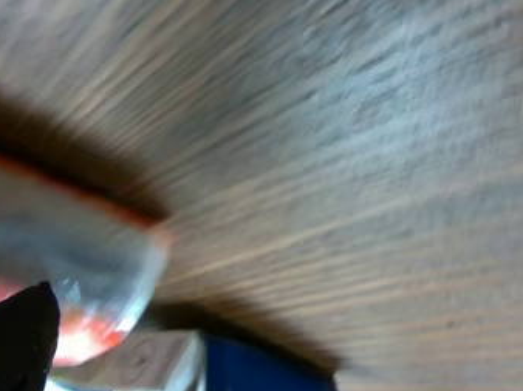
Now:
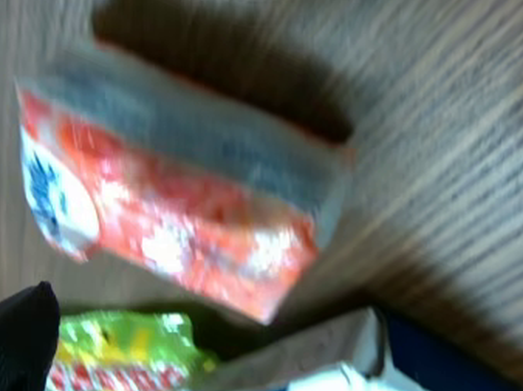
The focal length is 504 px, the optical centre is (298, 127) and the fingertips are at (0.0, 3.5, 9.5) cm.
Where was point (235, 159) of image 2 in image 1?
[33, 259]
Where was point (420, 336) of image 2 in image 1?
[239, 348]
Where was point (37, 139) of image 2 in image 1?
out of view
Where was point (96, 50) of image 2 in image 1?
out of view
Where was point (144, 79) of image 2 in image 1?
out of view
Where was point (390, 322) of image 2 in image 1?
[211, 345]
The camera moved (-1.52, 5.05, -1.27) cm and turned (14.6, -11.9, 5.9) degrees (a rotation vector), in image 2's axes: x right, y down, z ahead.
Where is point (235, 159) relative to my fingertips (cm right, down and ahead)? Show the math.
Same point in image 1: (33, 259)
Lens distortion: small
Without the rotation = (33, 259) rotated by (-14.6, 11.9, -5.9) degrees = (156, 414)
Shift in y = 414 − 159 = 255 px
Pixels from centre = 414 − 127 = 287 px
Depth = (focal length × move down − pixels from centre × move ahead) ÷ shift = (504 × 5.05 − 287 × (-1.27)) ÷ 255 = (2545.2 − (-364.49)) ÷ 255 = 2909.69 ÷ 255 = 11.4 cm
Right of the camera = (x − centre x) × depth ÷ focal length = (235 − 298) × 11.4 ÷ 504 = -1.4 cm
Down from the camera = (y − centre y) × depth ÷ focal length = (159 − 127) × 11.4 ÷ 504 = 0.7 cm
Offset = (right, down, depth) − fingertips = (-1.4, 0.7, 11.4) − (0.0, 3.5, 9.5) = (-1.4, -2.8, 1.9) cm
Would the fingertips close on that exact spot? no
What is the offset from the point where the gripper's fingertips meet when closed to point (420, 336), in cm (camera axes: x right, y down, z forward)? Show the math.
Same point in image 1: (239, 348)
Lens distortion: small
Without the rotation = (239, 348) rotated by (-14.6, 11.9, -5.9) degrees = (378, 526)
Shift in y = 526 − 336 = 190 px
Pixels from centre = 526 − 127 = 399 px
Depth = (focal length × move down − pixels from centre × move ahead) ÷ shift = (504 × 5.05 − 399 × (-1.27)) ÷ 190 = (2545.2 − (-506.73)) ÷ 190 = 3051.93 ÷ 190 = 16.1 cm
Right of the camera = (x − centre x) × depth ÷ focal length = (420 − 298) × 16.1 ÷ 504 = 3.9 cm
Down from the camera = (y − centre y) × depth ÷ focal length = (336 − 127) × 16.1 ÷ 504 = 6.7 cm
Offset = (right, down, depth) − fingertips = (3.9, 6.7, 16.1) − (0.0, 3.5, 9.5) = (3.9, 3.2, 6.6) cm
Would the fingertips close on that exact spot? no
